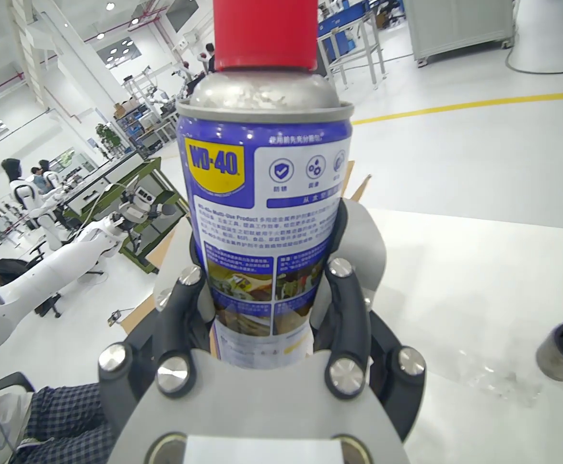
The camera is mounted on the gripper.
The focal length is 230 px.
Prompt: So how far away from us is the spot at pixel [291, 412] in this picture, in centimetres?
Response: 5.6 centimetres

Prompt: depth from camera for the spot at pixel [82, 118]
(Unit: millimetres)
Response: 4918 millimetres

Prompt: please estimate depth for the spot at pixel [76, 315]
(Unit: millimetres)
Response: 2031 millimetres

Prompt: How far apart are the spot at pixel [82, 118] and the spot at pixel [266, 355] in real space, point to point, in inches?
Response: 288.8 inches

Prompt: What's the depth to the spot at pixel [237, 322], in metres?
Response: 0.099 metres

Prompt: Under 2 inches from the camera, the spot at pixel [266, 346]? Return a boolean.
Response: False

